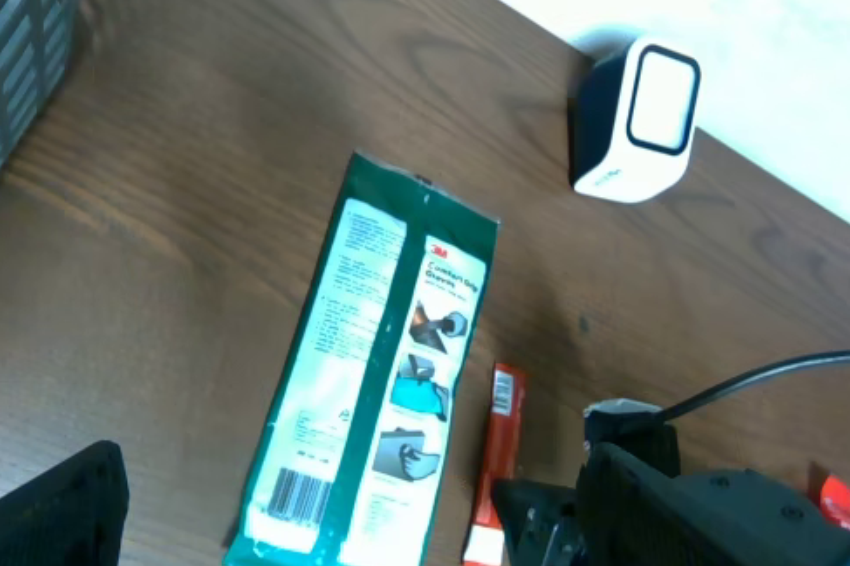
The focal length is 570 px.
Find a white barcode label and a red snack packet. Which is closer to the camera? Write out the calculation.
White barcode label: at (299, 498), depth ≈ 36.6 cm
Red snack packet: at (508, 379), depth ≈ 45.3 cm
Compare the depths: 36.6 < 45.3
Closer to the camera: white barcode label
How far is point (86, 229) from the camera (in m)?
0.361
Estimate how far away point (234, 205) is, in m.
0.400
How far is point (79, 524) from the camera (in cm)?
8.1
